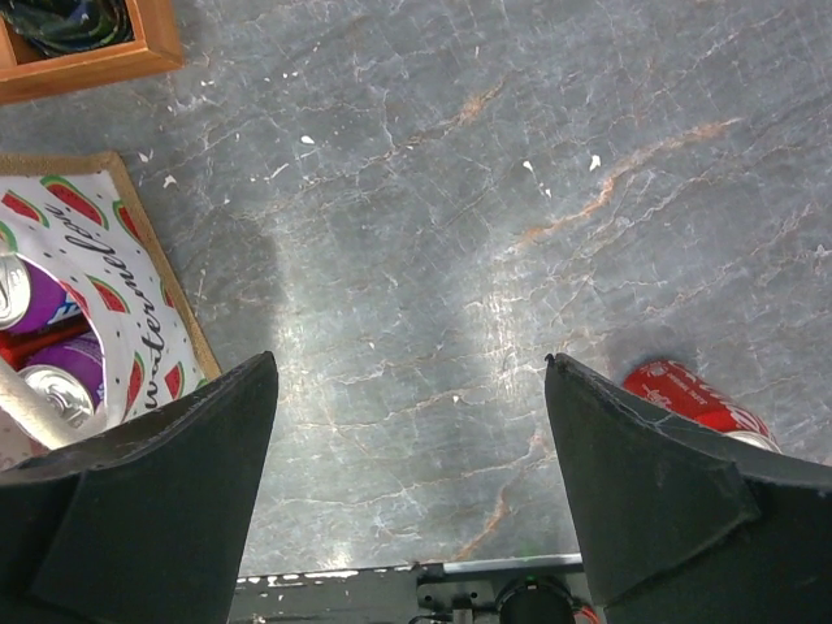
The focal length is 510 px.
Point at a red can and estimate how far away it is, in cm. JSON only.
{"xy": [663, 382], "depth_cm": 34.6}
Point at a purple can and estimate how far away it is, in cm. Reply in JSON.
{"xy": [35, 302], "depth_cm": 29.2}
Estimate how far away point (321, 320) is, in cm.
39.9
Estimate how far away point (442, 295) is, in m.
0.389
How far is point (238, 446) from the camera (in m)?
0.116
